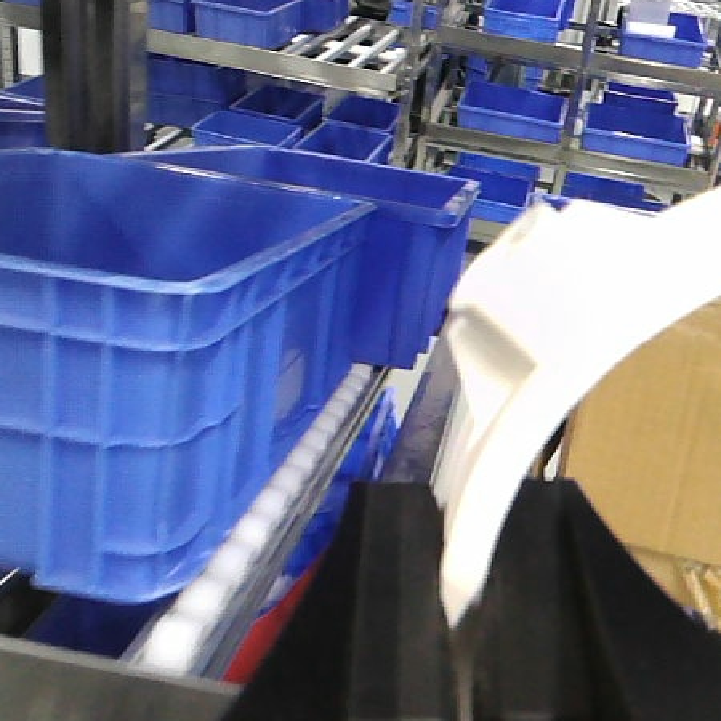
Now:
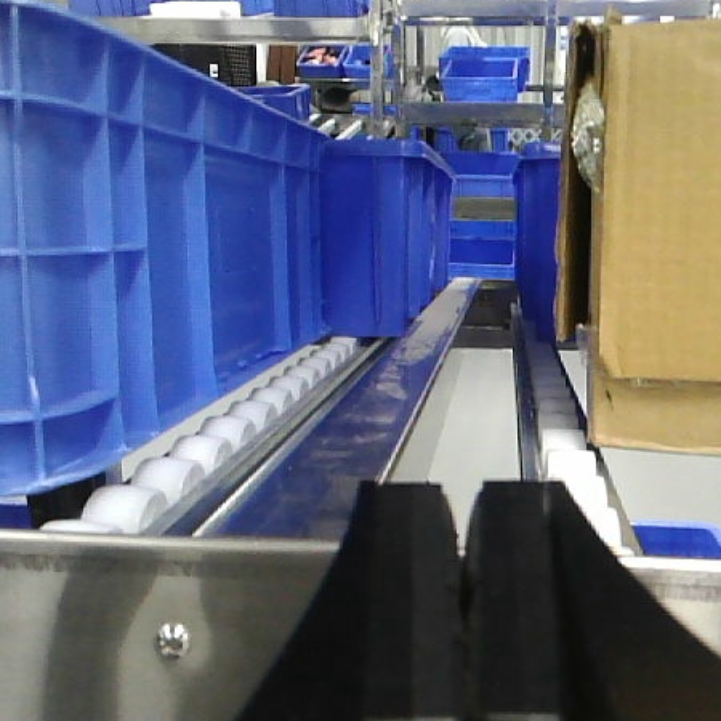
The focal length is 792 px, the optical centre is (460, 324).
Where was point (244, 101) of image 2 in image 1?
[314, 242]
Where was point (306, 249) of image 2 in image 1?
[343, 306]
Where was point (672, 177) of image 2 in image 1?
[631, 400]
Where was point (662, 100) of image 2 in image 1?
hidden
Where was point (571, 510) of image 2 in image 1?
on the gripper
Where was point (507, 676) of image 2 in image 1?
on the gripper
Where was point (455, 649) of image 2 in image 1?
on the gripper
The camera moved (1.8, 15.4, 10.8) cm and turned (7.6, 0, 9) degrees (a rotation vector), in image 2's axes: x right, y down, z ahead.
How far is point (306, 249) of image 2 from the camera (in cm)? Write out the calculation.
Same point in image 1: (343, 306)
Lens distortion: small
Corrected for the turn = (343, 306) rotated by (-7.6, 0, -9) degrees = (349, 430)
Shift in y = 430 - 249 = 181 px
Pixels from centre = 430 - 324 = 106 px
Depth = (focal length * move down - pixels from centre * move ahead) / shift = (792 * 15.4 - 106 * 10.8) / 181 = (12196.8 - 1144.8) / 181 = 11052 / 181 = 61.1 cm
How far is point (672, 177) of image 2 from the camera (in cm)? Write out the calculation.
Same point in image 1: (631, 400)
Lens distortion: small
Corrected for the turn = (631, 400) rotated by (-7.6, 0, -9) degrees = (653, 479)
Shift in y = 479 - 177 = 302 px
Pixels from centre = 479 - 324 = 155 px
Depth = (focal length * move down - pixels from centre * move ahead) / shift = (792 * 15.4 - 155 * 10.8) / 302 = (12196.8 - 1674) / 302 = 10522.8 / 302 = 34.8 cm
